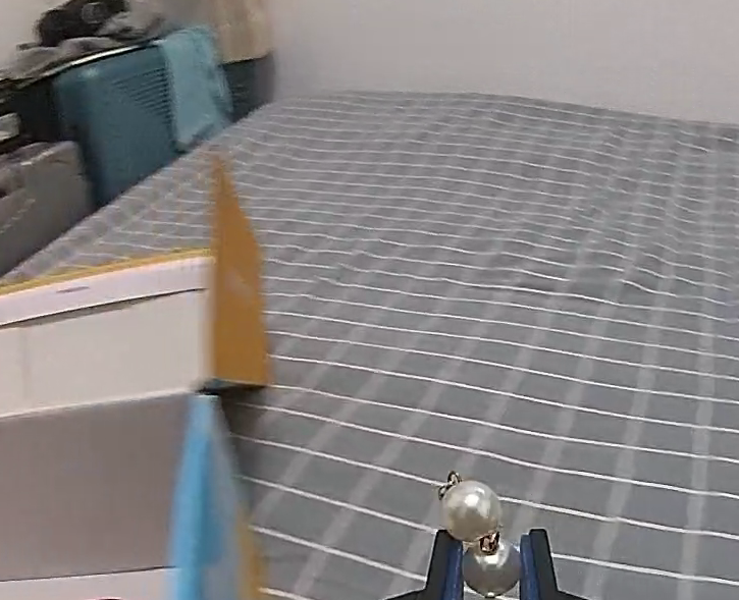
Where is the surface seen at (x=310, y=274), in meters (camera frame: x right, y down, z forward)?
(-0.066, -0.029, 0.696)

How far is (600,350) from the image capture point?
19.97 inches

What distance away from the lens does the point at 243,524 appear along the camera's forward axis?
30.5 centimetres

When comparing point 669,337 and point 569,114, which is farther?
point 569,114

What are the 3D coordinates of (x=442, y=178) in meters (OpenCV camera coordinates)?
(0.105, -0.182, 0.924)

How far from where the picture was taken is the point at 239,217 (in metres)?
0.395

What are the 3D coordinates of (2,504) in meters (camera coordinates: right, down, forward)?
(-0.216, 0.103, 0.301)

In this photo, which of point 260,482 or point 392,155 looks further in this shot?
point 392,155

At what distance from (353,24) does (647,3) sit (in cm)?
58.9

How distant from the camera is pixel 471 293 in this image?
2.045ft

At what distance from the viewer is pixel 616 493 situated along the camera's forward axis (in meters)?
0.353

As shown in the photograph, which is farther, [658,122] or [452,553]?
[658,122]

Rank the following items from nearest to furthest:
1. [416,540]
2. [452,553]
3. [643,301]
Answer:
1. [452,553]
2. [416,540]
3. [643,301]

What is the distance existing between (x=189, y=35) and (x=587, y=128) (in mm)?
802

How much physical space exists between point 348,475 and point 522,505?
11.4 centimetres

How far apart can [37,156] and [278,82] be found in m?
0.613

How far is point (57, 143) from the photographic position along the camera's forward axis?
971 mm

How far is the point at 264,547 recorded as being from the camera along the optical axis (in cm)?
34.2

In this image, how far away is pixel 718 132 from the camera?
3.155 ft

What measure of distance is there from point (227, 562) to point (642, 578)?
21.7 cm

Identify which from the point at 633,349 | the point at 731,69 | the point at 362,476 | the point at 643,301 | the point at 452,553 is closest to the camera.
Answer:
the point at 452,553

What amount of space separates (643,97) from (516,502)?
3.142 feet

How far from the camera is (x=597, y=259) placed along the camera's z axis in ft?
2.210
